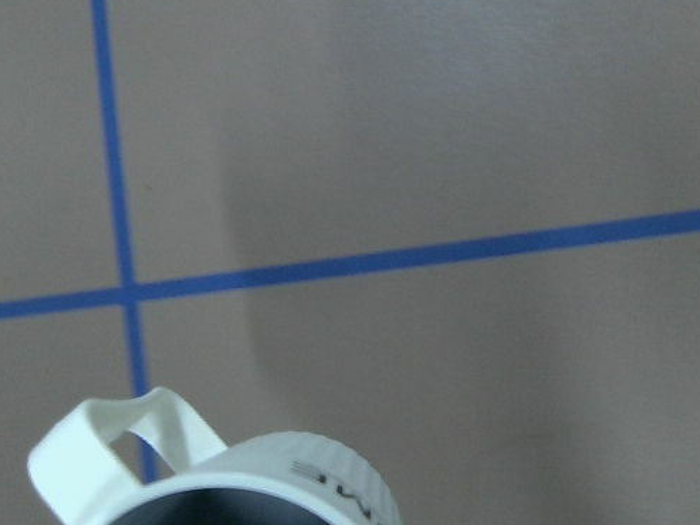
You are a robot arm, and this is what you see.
camera depth of pixel 695,459 (mm) ... 299
pixel 156,53 depth (from camera) (mm) ... 370
pixel 156,53–pixel 206,183 distance (mm) ... 80
nearer to lens (pixel 77,58 / pixel 433,78) ... pixel 433,78
pixel 206,183 distance to camera (mm) ... 361
